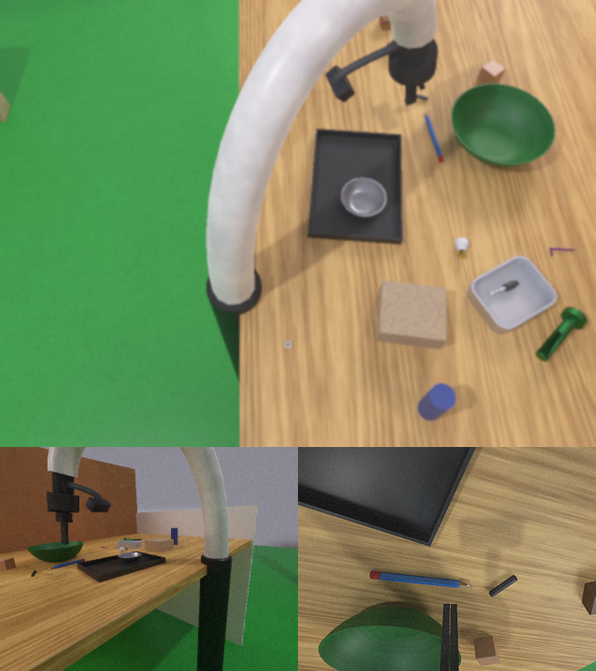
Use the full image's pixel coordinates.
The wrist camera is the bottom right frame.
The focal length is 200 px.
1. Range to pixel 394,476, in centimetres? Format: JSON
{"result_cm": 16.2}
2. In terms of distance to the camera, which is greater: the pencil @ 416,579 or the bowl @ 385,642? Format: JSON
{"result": "bowl"}
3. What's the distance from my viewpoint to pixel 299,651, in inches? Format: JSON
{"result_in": 15.1}
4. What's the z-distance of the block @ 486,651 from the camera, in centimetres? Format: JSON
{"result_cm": 33.3}
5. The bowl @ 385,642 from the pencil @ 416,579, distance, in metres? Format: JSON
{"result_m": 0.171}
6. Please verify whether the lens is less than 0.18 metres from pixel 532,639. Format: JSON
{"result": false}
